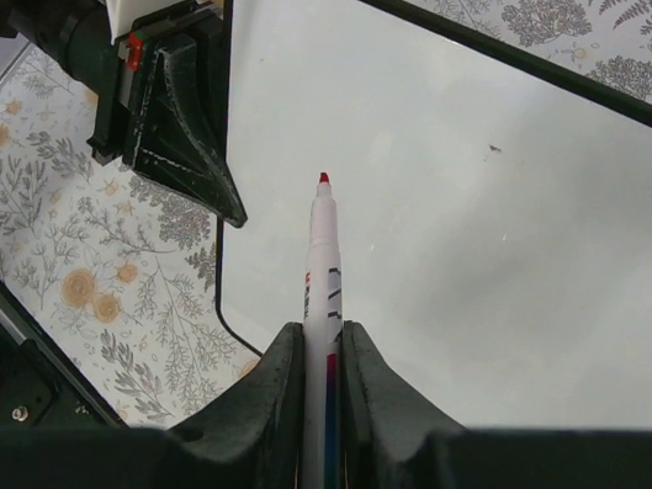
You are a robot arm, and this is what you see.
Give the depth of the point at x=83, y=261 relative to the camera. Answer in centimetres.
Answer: about 53.3 cm
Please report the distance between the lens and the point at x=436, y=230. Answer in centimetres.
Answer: about 26.8 cm
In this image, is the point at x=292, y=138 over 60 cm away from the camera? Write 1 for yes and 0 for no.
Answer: 0
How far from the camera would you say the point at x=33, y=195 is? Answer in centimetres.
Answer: about 57.0 cm
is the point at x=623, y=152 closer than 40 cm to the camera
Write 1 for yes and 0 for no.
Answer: 1
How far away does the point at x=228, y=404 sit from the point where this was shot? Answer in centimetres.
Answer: about 8.6 cm
